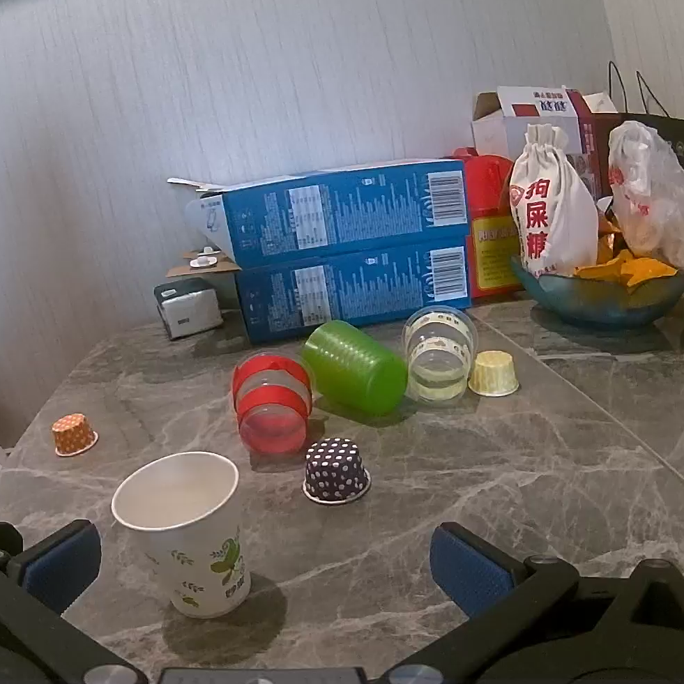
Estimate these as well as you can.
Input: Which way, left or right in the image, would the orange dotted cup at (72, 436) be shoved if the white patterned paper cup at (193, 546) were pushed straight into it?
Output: Left.
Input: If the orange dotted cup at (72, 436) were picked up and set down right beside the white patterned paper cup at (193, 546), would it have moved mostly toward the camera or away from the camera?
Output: Toward the camera.
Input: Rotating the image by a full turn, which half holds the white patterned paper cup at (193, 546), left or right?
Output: Left.
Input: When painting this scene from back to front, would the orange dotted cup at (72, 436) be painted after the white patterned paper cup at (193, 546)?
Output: No.
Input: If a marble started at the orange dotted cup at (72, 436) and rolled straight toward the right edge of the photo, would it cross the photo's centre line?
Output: Yes.
